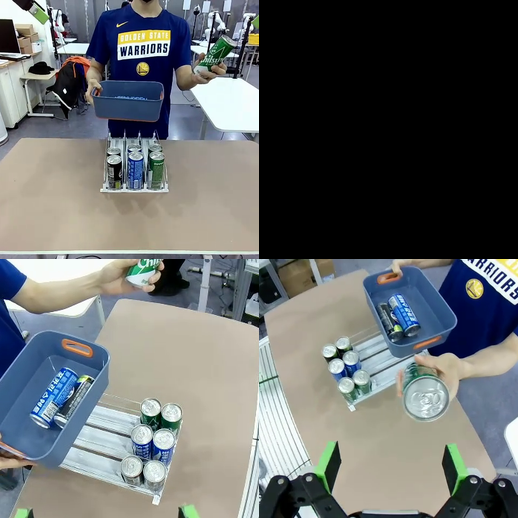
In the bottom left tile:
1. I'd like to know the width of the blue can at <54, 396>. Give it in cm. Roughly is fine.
Looks like 5 centimetres.
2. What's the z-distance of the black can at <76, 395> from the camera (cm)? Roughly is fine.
That's 56 centimetres.
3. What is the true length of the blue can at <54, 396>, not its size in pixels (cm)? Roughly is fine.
Around 13 centimetres long.
